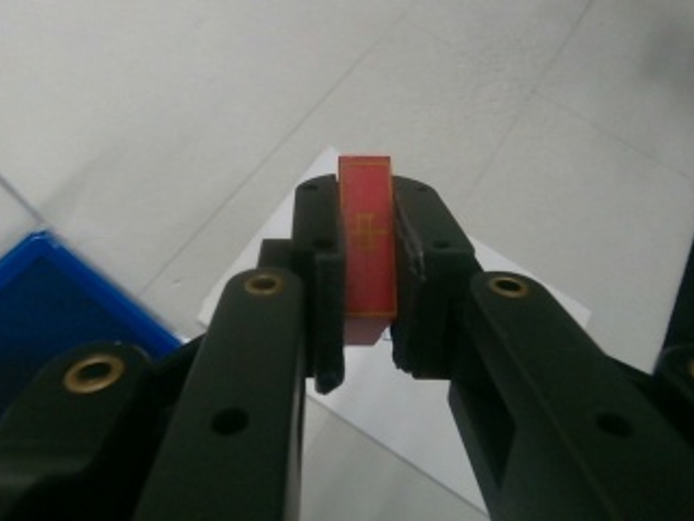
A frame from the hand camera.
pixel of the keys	not in the image
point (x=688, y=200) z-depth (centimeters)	25.8
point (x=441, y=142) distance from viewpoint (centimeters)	24.7
